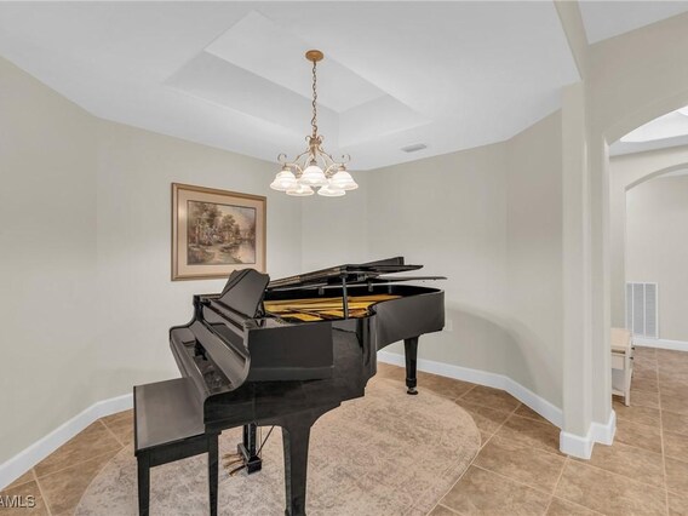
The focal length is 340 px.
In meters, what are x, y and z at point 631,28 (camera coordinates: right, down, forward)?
(1.91, -1.53, 2.29)

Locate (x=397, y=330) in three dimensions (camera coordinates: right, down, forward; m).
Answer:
(0.41, 0.55, 2.63)

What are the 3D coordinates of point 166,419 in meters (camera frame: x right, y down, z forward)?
(-0.86, 0.78, 1.64)

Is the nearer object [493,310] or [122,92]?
[122,92]

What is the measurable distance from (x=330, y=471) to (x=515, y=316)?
2.28 m

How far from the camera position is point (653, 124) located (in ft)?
12.1

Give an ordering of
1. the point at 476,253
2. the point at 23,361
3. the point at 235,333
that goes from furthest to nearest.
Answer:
the point at 476,253 > the point at 23,361 > the point at 235,333

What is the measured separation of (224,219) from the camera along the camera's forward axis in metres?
3.67

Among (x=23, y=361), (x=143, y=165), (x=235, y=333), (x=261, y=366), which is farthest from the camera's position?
(x=143, y=165)

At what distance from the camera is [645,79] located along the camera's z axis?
2251mm

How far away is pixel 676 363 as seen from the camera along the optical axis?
428 centimetres

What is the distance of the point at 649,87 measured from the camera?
2.23 meters

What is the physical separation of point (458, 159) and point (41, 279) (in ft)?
12.8

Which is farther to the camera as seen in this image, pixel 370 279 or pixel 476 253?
pixel 476 253

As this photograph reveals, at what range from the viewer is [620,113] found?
2.35 metres

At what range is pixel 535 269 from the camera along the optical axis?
310 cm

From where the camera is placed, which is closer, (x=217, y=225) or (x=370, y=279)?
(x=370, y=279)

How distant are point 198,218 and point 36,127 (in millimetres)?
1399

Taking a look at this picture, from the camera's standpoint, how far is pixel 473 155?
372 centimetres

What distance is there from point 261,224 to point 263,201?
28 cm

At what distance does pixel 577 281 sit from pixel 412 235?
81.2 inches

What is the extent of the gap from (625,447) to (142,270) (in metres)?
4.10

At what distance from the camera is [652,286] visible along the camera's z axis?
501cm
